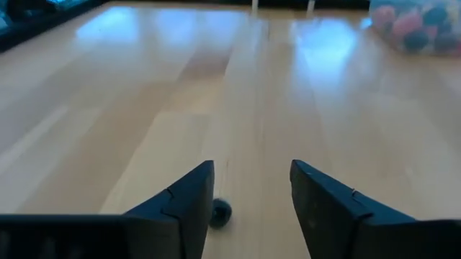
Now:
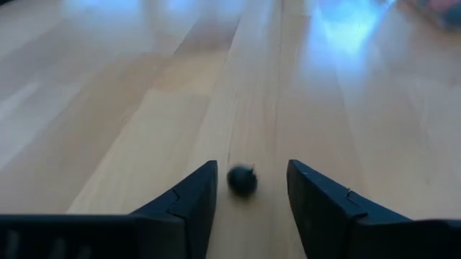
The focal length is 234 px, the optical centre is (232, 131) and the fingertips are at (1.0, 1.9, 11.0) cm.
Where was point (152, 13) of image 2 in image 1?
[153, 45]
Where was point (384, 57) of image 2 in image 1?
[354, 78]
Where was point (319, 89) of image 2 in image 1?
[300, 109]
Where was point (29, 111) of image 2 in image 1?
[59, 133]
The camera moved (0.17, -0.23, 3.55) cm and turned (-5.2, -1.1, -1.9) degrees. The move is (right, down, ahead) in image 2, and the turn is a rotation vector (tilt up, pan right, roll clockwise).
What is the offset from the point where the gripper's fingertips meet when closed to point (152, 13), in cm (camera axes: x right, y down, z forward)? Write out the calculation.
In image 1: (153, 45)
Lens distortion: small
Without the rotation = (153, 45) rotated by (5.2, 1.1, 1.9) degrees = (158, 18)
Shift in x = 158 - 152 = 6 px, too small to triangulate
Estimated depth: about 25.2 cm
Right of the camera: about -8.7 cm
Down from the camera: about -12.9 cm
Offset = (right, down, depth) - fingertips = (-8.7, -12.9, 25.2) - (1.0, 1.9, 11.0) = (-9.7, -14.8, 14.2) cm
Is that point where the fingertips would close? no
